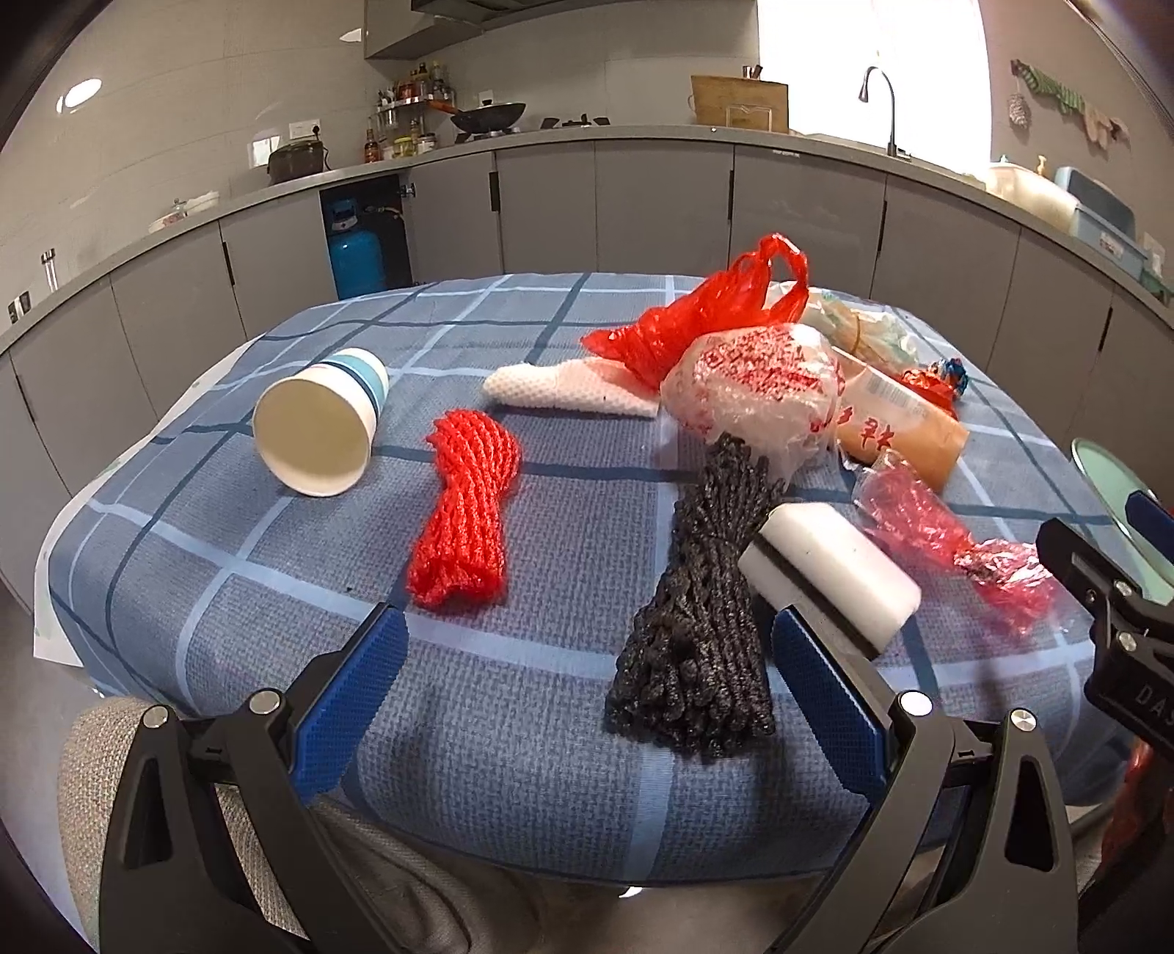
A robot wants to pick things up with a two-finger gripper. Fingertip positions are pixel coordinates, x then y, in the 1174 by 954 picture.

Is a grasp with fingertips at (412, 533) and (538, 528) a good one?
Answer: Yes

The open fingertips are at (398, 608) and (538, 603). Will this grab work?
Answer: No

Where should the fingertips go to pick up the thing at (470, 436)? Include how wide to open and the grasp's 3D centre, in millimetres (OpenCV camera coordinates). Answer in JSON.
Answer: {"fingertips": [[420, 512], [529, 508]], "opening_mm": 51, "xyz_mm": [-51, 12, 197]}

